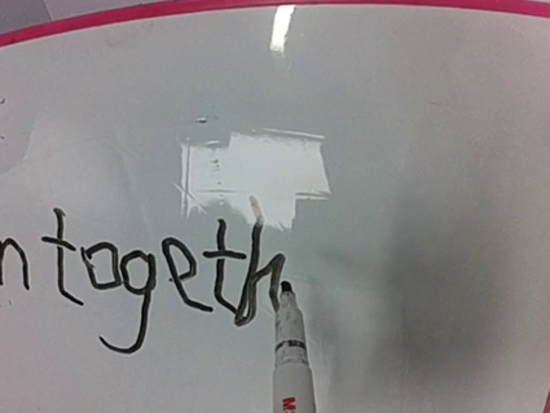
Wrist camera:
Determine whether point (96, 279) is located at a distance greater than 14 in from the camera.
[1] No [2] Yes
1
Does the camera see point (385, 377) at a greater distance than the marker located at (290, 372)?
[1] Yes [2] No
1
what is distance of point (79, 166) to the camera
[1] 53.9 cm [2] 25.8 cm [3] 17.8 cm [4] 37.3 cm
3
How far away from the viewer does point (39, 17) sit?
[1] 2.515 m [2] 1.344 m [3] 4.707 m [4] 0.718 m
4
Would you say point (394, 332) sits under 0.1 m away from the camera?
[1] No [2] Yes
1
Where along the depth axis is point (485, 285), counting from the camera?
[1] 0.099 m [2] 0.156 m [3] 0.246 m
2
